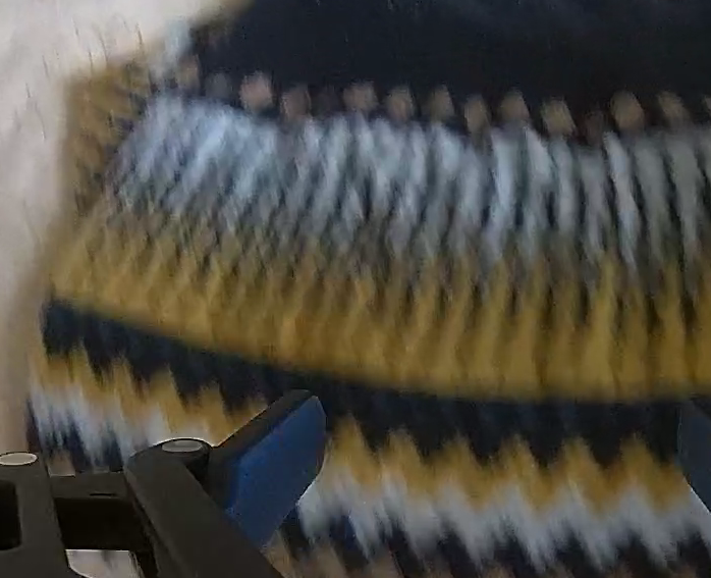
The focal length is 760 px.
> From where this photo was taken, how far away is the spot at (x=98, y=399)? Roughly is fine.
25 cm
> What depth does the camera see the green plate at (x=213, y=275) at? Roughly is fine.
can't see any green plate
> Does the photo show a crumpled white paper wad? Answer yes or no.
no
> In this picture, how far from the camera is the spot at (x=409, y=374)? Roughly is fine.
23 cm
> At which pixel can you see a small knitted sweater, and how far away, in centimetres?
(x=571, y=216), 23 cm
